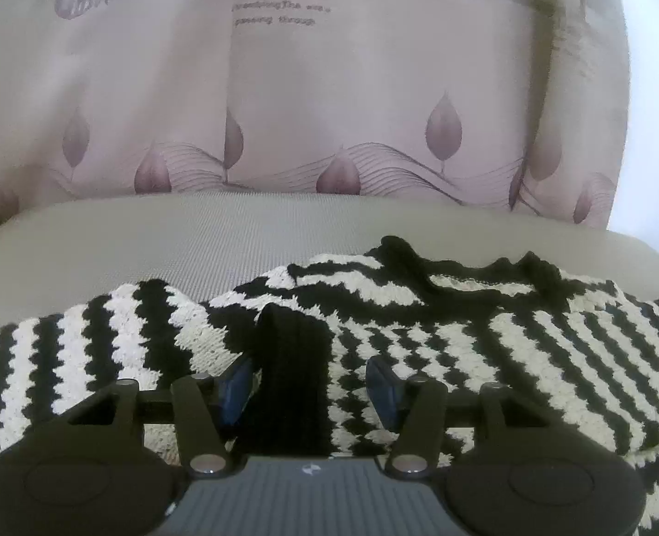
From where this photo was taken, how far away is the spot at [227, 278]? -> 25.5 centimetres
Range to the leaf-patterned curtain at [315, 112]? -> 37.9 centimetres
The beige cushion at [176, 237] is how far from the camera? -> 31.0 centimetres
I'd like to know the distance between the leaf-patterned curtain at [315, 112] and the beige cushion at [176, 237]. -> 21.4 centimetres
Is the camera closer to the spot at [272, 206] than to the spot at [509, 487]? -> no
